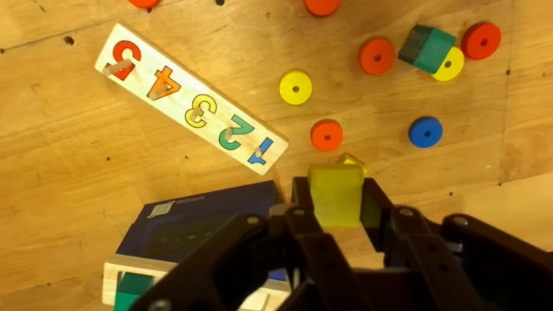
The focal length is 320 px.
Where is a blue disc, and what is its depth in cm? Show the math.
Position in the image: (425, 132)
Opposite edges: (408, 132), (442, 132)
Size in pixels = 442 − 408 = 34 px
True size ≈ 4.1 cm
Depth = focal length × true size ÷ size in pixels = 320 × 4.1 ÷ 34 = 38.6 cm
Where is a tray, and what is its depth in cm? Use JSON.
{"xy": [109, 283], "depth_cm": 28.5}
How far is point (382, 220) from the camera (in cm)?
13.4
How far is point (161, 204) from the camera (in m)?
0.401
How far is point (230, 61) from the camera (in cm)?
33.8
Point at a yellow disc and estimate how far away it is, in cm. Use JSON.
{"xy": [295, 87], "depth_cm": 35.0}
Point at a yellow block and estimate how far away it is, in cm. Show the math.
Position in the image: (337, 196)
Opposite edges: (336, 164), (336, 226)
Size in pixels = 226 − 164 = 62 px
True size ≈ 3.3 cm
Depth = focal length × true size ÷ size in pixels = 320 × 3.3 ÷ 62 = 17.0 cm
